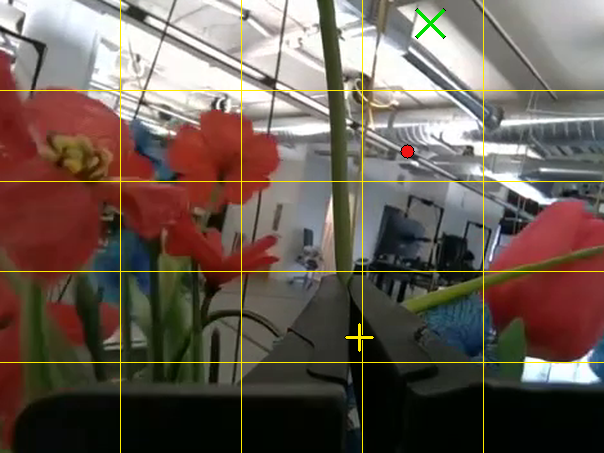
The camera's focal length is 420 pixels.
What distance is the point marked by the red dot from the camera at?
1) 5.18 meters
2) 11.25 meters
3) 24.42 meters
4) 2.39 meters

1

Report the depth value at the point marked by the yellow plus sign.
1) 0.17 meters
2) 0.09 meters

2

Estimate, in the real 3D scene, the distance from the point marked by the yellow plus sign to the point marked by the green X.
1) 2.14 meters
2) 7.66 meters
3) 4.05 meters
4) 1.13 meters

3

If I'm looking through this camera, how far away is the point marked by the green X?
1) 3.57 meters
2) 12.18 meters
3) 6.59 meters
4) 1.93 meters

1

